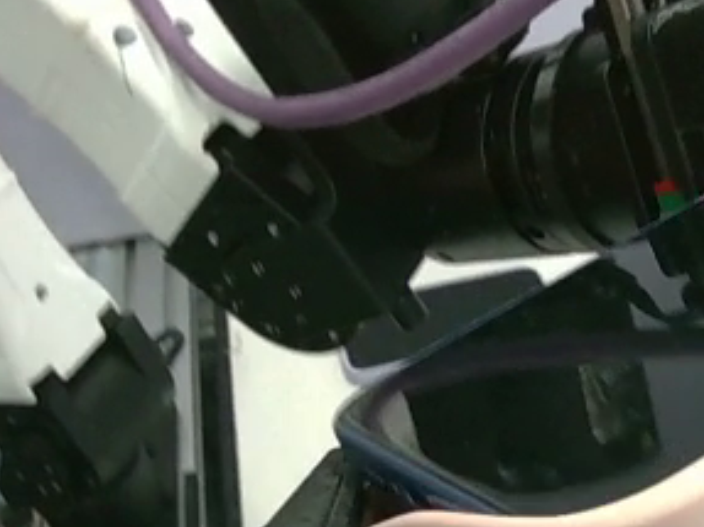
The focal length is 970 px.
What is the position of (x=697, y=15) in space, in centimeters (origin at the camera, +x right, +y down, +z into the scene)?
(5.7, -4.0, 15.7)

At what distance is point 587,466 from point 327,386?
54.6 cm

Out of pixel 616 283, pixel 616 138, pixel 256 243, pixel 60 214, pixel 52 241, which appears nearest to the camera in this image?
pixel 616 283

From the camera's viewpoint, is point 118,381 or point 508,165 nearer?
point 508,165

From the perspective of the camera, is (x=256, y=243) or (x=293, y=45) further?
(x=256, y=243)

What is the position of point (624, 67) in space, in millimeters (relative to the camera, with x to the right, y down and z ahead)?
(49, -35, 173)

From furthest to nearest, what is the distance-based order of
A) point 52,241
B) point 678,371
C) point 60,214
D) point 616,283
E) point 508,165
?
point 60,214 > point 52,241 > point 508,165 > point 616,283 > point 678,371

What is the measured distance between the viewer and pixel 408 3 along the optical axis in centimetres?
24.6

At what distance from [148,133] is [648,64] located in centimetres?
16.8

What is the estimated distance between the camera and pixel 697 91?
0.16 m

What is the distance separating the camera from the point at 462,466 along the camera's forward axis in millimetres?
100

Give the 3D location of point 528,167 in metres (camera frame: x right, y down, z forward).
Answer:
(0.042, -0.022, 0.227)

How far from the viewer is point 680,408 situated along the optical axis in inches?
3.58

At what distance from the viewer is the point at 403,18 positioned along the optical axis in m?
0.25

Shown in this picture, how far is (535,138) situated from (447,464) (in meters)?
0.13

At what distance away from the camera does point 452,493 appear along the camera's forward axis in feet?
0.31

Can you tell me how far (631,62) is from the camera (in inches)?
6.70

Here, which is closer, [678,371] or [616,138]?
[678,371]

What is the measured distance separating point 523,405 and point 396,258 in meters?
0.18

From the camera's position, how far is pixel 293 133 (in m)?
0.28

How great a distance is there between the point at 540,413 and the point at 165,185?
21.5 cm

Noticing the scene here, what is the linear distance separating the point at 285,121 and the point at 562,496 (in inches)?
7.45

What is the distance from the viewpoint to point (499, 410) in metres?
0.11
